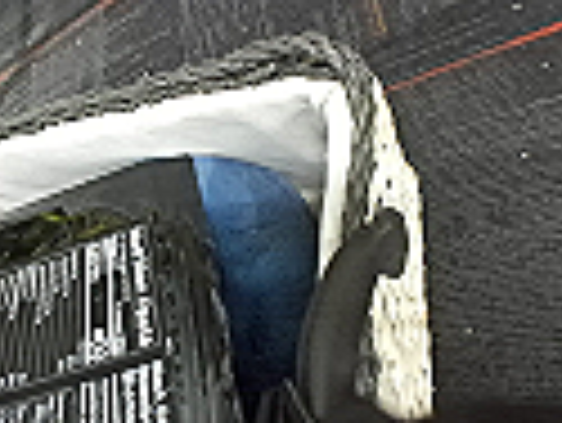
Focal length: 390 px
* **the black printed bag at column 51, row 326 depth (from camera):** 6 inches
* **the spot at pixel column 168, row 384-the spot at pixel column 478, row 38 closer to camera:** the spot at pixel column 168, row 384
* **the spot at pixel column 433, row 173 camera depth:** 12 inches
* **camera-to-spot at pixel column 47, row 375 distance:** 6 inches
